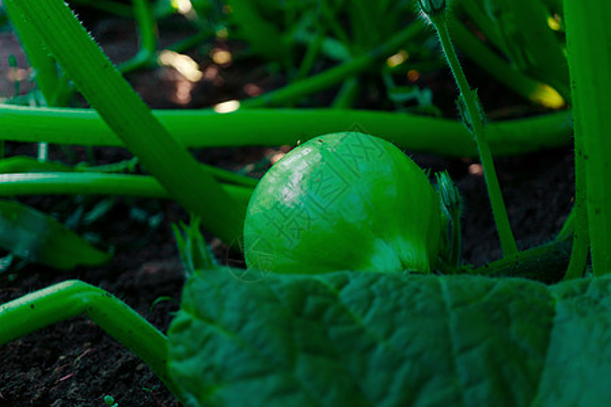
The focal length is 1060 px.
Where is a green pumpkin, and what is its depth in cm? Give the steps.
Position in the image: (344, 210)
Edge pixels: (246, 216), (439, 205)
Apparent span = √((439 − 246)² + (216 − 205)²) = 193 px
True span ≈ 11.0 cm
Depth = focal length × true span ÷ apparent span = 1060 × 11.0 ÷ 193 = 60.4 cm
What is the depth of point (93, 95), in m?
0.699
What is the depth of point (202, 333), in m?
0.491
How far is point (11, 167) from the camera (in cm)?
81.0
